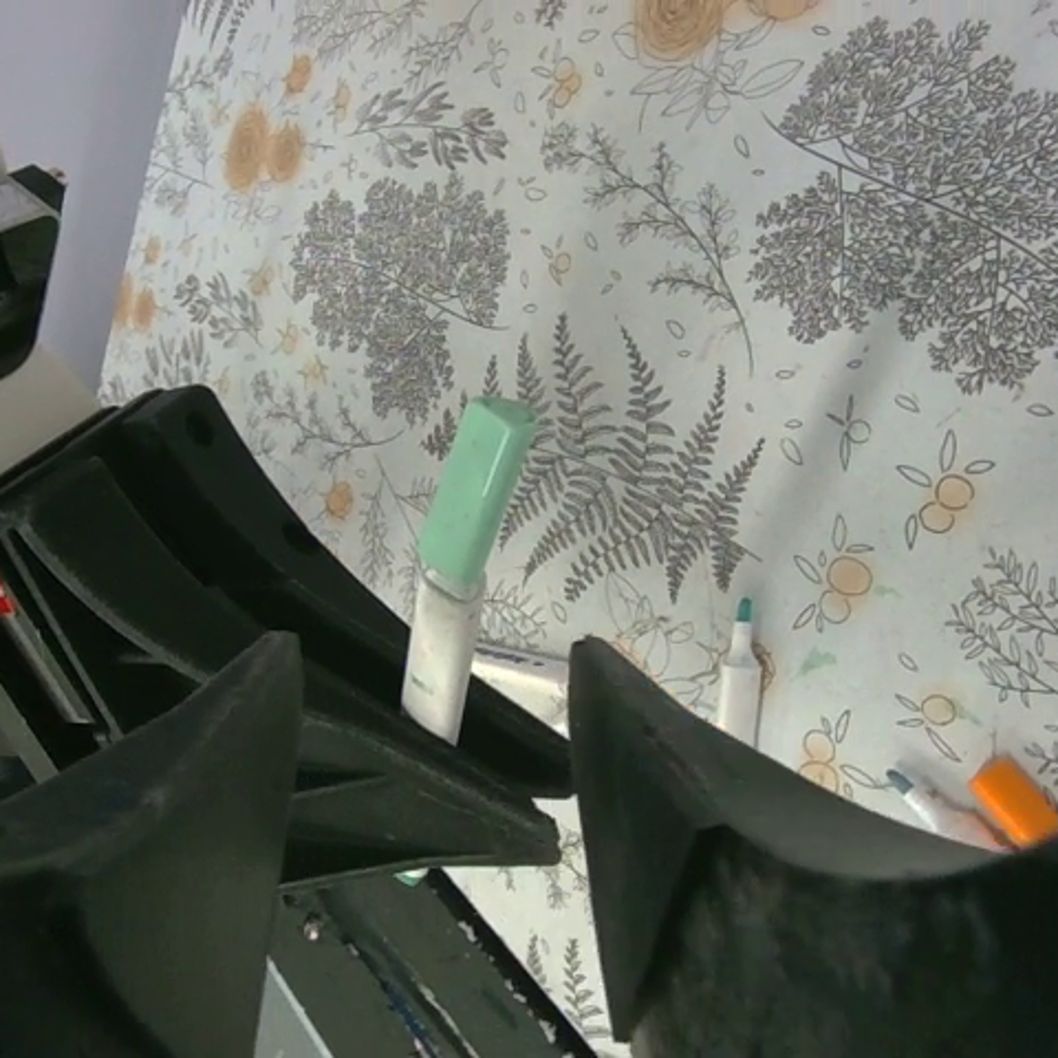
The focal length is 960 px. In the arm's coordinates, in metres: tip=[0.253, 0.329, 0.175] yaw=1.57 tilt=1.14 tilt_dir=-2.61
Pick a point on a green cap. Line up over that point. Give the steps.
Green cap: pixel (490, 446)
Where the gripper would land: (899, 612)
Error right in the picture ≈ 0.004 m
Error up in the picture ≈ 0.032 m
Picture right, in the arm's axes = (cos(yaw), sin(yaw)) = (cos(1.57), sin(1.57)) = (0.001, 1.000)
Picture up, in the arm's axes = (-sin(yaw), cos(yaw)) = (-1.000, 0.001)
Move = error right × picture right + error up × picture up = 0.004 × (0.001, 1.000) + 0.032 × (-1.000, 0.001) = (-0.032, 0.004) m
Target = tip + move = (0.253, 0.329) + (-0.032, 0.004) = (0.221, 0.333) m
Length of the move = √((-0.032)² + 0.004²) = 0.032 m
Lined up before moving (within 0.02 m)? 0.032 ≥ 0.02, so no
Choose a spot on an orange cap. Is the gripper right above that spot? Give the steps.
Orange cap: pixel (1010, 799)
Where the gripper would land: (899, 612)
Error right in the picture ≈ 0.029 m
Error up in the picture ≈ -0.045 m
Picture right, in the arm's axes = (cos(yaw), sin(yaw)) = (cos(1.57), sin(1.57)) = (0.001, 1.000)
Picture up, in the arm's axes = (-sin(yaw), cos(yaw)) = (-1.000, 0.001)
Move = error right × picture right + error up × picture up = 0.029 × (0.001, 1.000) + (-0.045) × (-1.000, 0.001) = (0.045, 0.029) m
Target = tip + move = (0.253, 0.329) + (0.045, 0.029) = (0.298, 0.358) m
Length of the move = √(0.045² + 0.029²) = 0.054 m
Lined up (within 0.02 m)? 0.054 ≥ 0.02, so no
